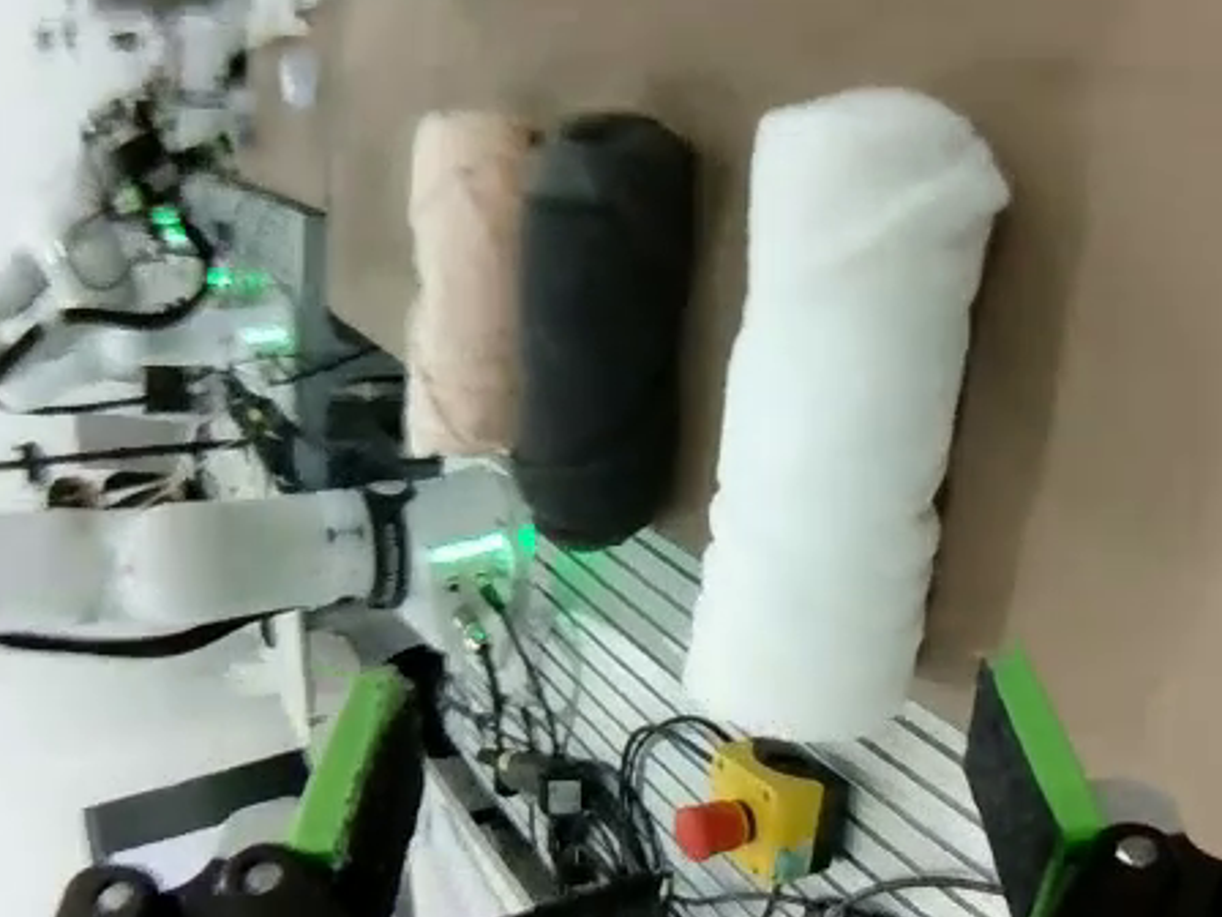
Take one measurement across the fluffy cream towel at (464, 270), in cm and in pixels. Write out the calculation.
True size ~ 20.9 cm
Edges: (453, 454), (475, 113)
Apparent size = sqrt((475 - 453)**2 + (454 - 113)**2) = 342 px
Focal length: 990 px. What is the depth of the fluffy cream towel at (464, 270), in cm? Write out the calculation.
Depth = focal length * true size / apparent size = 990 * 20.9 / 342 = 60.5 cm
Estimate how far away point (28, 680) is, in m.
3.41
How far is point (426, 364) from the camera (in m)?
0.59
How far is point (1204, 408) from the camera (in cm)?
26.9
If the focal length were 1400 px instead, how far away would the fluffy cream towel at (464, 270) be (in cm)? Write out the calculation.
Depth = focal length * true size / apparent size = 1400 * 20.9 / 342 = 85.6 cm
